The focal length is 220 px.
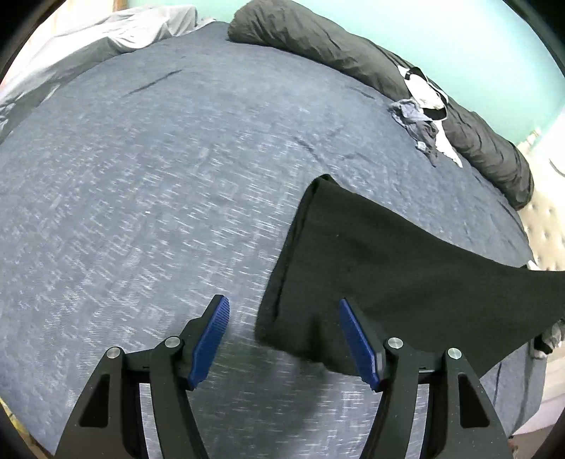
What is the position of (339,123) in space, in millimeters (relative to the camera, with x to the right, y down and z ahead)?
(112, -239, 386)

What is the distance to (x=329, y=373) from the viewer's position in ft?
0.560

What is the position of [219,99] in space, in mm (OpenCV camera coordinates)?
(-113, -248, 312)

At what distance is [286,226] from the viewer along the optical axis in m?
0.226

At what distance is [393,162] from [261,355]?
1.351 feet

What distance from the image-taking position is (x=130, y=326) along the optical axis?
0.130 m

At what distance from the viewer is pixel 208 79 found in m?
0.346

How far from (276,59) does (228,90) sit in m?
0.344

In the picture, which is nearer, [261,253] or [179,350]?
[179,350]

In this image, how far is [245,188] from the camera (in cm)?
23.1

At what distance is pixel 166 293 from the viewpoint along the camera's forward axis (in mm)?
156

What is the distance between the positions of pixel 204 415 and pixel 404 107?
81.8 centimetres

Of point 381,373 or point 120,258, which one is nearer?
point 381,373

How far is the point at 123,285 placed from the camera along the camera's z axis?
142mm

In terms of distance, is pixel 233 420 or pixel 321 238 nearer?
pixel 233 420

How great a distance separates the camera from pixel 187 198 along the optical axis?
0.660ft

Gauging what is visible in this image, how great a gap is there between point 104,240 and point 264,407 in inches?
8.02

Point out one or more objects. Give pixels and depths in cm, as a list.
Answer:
- bed [148,184]: 19.3 cm
